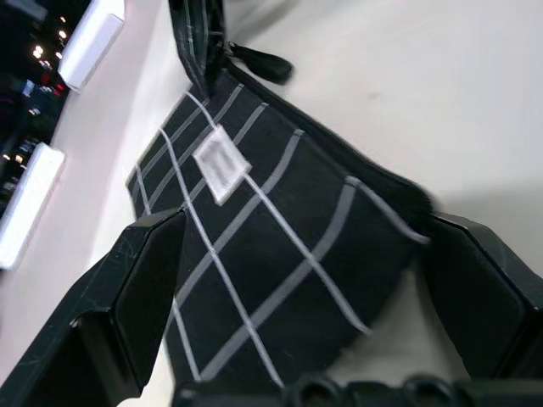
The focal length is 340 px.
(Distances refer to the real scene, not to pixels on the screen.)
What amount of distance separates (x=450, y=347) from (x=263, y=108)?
0.387 ft

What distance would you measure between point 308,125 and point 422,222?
5.9 cm

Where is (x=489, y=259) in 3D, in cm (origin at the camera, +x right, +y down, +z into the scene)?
(4.6, 1.2, 6.9)

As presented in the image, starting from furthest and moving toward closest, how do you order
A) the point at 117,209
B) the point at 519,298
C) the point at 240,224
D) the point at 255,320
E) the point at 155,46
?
the point at 155,46, the point at 117,209, the point at 240,224, the point at 255,320, the point at 519,298

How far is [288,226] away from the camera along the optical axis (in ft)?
0.380

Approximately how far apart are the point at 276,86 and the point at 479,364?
0.153m

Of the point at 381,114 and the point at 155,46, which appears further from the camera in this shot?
the point at 155,46

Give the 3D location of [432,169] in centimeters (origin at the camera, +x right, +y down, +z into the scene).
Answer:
(5.0, -1.1, 10.3)

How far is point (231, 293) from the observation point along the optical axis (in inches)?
4.81

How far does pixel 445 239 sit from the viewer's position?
3.24 inches

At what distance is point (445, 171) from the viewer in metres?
0.100

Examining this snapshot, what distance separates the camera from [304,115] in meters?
0.135

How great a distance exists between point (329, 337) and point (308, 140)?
0.068 metres

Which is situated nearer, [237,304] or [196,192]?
[237,304]

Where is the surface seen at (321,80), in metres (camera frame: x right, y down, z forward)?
(0.024, -0.058, 0.156)

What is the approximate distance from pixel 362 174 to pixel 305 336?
51 mm

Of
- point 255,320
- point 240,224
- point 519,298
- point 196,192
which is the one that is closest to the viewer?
point 519,298

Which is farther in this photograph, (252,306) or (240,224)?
(240,224)

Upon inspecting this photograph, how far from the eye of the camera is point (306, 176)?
117 mm

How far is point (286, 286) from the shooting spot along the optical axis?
0.104 m

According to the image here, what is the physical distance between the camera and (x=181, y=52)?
0.662 feet

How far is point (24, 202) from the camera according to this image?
0.499m

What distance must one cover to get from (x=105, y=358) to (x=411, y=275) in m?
0.079
